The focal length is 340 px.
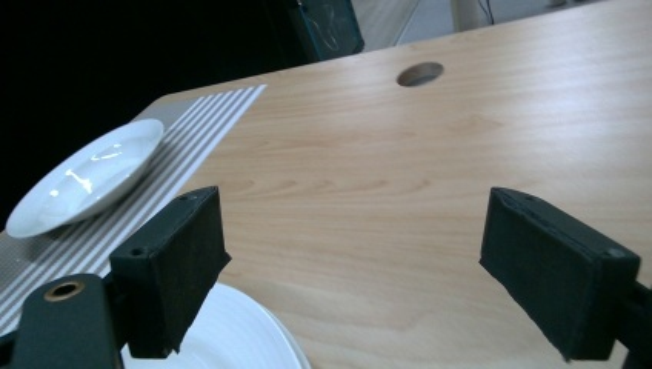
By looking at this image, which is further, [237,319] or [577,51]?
[577,51]

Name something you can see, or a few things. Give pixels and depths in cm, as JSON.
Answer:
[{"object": "striped placemat", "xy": [191, 131], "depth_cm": 48.0}]

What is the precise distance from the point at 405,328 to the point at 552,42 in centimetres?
29.4

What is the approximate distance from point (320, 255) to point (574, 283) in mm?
177

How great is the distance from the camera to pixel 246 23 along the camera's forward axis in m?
1.381

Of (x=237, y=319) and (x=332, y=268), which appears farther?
(x=332, y=268)

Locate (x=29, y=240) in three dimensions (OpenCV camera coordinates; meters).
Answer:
(-0.383, 0.073, 0.430)

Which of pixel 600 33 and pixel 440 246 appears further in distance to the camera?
pixel 600 33

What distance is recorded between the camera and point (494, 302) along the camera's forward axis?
6.59 inches

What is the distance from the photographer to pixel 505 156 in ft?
0.759

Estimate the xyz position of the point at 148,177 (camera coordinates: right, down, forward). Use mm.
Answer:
(-225, -8, 424)

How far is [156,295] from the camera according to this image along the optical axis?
65 millimetres

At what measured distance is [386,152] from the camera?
28.1 cm

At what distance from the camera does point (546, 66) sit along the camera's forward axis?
0.925 feet

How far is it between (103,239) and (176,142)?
0.166m

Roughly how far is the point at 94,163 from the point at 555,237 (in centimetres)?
55.9

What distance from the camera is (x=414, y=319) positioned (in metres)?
0.177

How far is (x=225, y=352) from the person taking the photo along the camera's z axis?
14.9cm
